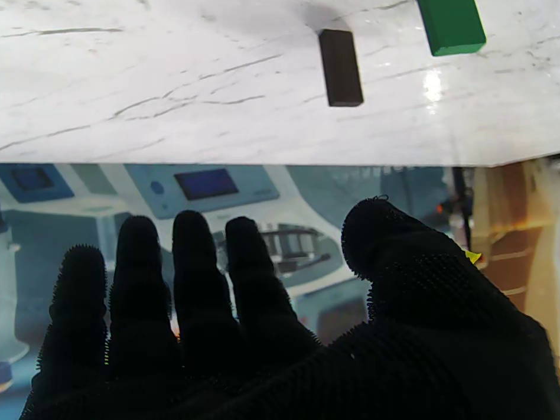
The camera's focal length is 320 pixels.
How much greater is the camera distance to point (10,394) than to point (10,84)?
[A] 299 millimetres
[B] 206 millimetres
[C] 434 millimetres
B
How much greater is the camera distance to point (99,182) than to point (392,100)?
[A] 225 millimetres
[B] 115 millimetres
A
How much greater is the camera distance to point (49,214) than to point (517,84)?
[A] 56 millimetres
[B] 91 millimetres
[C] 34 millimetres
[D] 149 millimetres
D
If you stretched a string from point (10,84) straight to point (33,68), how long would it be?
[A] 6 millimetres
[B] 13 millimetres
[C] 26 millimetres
C
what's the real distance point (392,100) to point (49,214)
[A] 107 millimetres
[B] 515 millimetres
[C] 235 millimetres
B
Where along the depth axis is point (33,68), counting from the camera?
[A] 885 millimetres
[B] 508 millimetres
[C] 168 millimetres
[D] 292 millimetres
C
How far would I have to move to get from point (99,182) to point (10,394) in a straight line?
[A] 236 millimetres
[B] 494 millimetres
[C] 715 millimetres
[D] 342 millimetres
D
